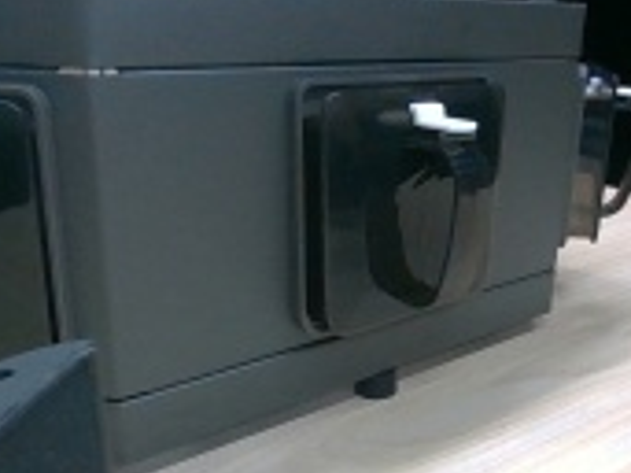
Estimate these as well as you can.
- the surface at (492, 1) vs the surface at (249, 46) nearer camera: the surface at (249, 46)
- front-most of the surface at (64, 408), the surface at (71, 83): the surface at (64, 408)
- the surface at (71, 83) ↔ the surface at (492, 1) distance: 15 centimetres
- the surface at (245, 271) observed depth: 24 centimetres
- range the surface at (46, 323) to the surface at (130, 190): 4 centimetres
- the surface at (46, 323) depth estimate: 22 centimetres
